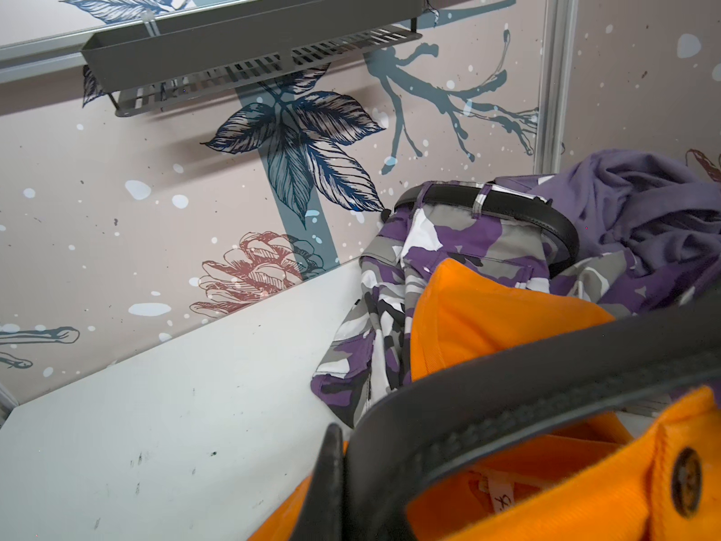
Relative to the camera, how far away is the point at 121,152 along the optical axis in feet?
1.471

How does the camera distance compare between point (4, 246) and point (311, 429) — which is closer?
point (311, 429)

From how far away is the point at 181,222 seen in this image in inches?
20.41

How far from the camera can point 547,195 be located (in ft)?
1.585

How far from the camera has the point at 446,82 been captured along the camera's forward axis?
2.037 ft

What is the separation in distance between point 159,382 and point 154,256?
0.202 m

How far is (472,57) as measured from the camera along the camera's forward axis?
619mm

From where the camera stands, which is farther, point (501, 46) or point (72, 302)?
point (501, 46)

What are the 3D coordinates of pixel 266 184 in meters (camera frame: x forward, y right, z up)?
(0.555, -0.175, 0.150)

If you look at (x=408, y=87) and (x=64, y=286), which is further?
(x=408, y=87)

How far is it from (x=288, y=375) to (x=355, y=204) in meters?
0.358

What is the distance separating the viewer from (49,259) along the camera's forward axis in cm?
45.8

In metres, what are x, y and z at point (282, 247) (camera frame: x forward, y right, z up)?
(0.609, -0.160, 0.045)

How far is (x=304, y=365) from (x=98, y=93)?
0.467 metres

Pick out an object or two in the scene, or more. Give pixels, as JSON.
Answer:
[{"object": "belt", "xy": [549, 374]}]

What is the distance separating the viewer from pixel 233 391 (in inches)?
16.35

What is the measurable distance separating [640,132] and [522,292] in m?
0.503

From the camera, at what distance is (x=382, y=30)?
0.406 m
